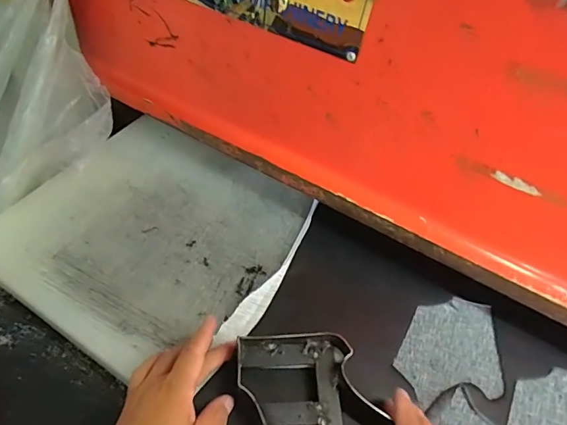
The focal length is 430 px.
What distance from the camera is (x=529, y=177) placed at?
38.9 centimetres

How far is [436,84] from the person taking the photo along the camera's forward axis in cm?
37.7

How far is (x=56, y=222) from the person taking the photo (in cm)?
48.7

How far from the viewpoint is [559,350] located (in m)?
0.482

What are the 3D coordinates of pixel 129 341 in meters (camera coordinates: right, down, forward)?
(-0.150, 0.125, 0.410)

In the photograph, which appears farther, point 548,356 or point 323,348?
point 548,356

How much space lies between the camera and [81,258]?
0.460m

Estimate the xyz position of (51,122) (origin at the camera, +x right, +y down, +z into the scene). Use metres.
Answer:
(-0.283, -0.110, 0.509)

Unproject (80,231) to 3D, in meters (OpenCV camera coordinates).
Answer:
(-0.233, 0.022, 0.480)

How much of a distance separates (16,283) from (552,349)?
1.898ft

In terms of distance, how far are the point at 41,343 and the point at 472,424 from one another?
1.409 ft

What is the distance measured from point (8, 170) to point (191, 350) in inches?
12.86

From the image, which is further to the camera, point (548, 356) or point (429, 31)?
point (548, 356)

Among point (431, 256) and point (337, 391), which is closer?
point (337, 391)

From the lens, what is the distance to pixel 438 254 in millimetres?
463

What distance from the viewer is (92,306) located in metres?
0.426

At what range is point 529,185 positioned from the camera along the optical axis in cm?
39.5

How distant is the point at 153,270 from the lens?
0.463 meters

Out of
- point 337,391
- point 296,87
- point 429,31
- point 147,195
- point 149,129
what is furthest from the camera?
point 149,129

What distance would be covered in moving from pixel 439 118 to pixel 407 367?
24.2cm

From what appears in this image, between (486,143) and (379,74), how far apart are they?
111 mm

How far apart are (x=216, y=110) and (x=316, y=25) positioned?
0.172 m

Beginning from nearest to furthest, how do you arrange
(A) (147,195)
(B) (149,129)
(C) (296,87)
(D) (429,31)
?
(D) (429,31)
(C) (296,87)
(A) (147,195)
(B) (149,129)
